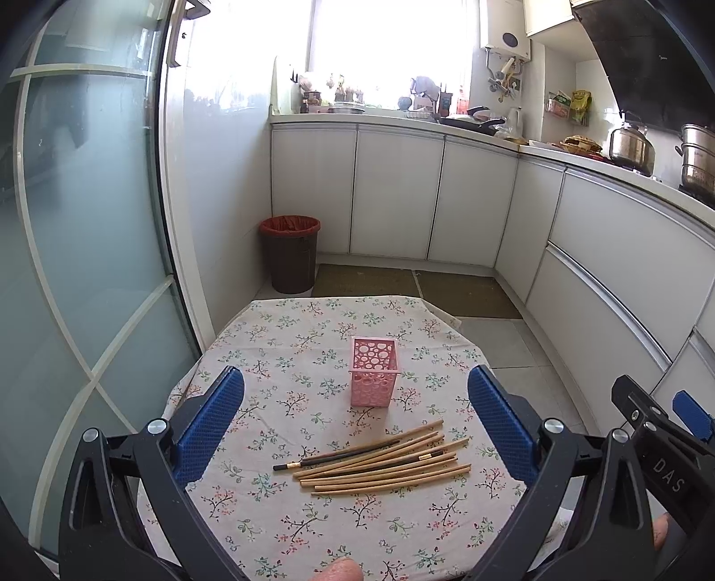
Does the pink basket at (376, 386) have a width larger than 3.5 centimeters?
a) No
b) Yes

b) Yes

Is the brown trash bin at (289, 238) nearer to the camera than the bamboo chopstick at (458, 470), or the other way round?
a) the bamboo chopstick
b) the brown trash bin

a) the bamboo chopstick

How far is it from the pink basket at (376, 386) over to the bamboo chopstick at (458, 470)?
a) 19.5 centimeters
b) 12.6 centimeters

a) 19.5 centimeters

